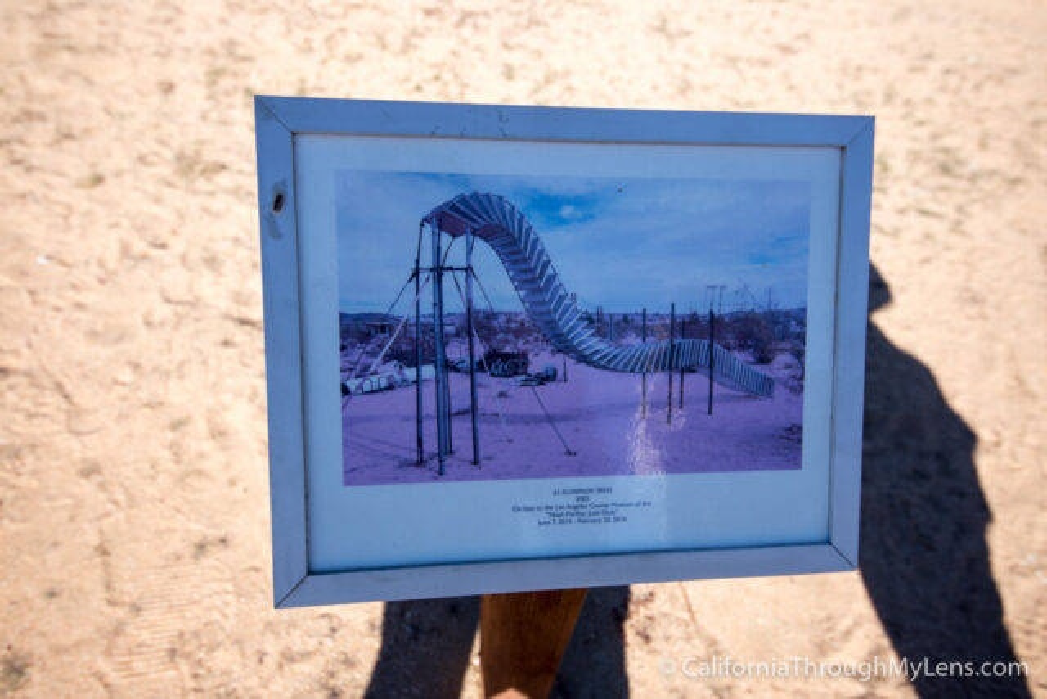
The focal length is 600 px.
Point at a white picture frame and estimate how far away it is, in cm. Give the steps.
Pixel: (540, 131)
Opposite edges: (265, 352), (864, 318)
Size in the image = √((864 - 265)² + (352 - 318)²) = 600 px
Real size ≈ 30.1 cm
Distance from the camera = focal length × real size / size in the image = 600 × 30.1 / 600 = 30.1 cm
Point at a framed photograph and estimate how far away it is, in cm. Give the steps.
Pixel: (560, 347)
Opposite edges: (265, 352), (864, 333)
Size in the image = √((864 - 265)² + (352 - 333)²) = 599 px
Real size ≈ 31.3 cm
Distance from the camera = focal length × real size / size in the image = 600 × 31.3 / 599 = 31.4 cm
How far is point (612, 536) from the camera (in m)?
0.318
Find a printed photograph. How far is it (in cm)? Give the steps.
Pixel: (570, 324)
Opposite edges: (341, 328), (805, 321)
Size in the image = √((805 - 341)² + (328 - 321)²) = 464 px
Real size ≈ 24.4 cm
Distance from the camera = focal length × real size / size in the image = 600 × 24.4 / 464 = 31.6 cm
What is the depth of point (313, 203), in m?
0.293
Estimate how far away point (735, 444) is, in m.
0.325
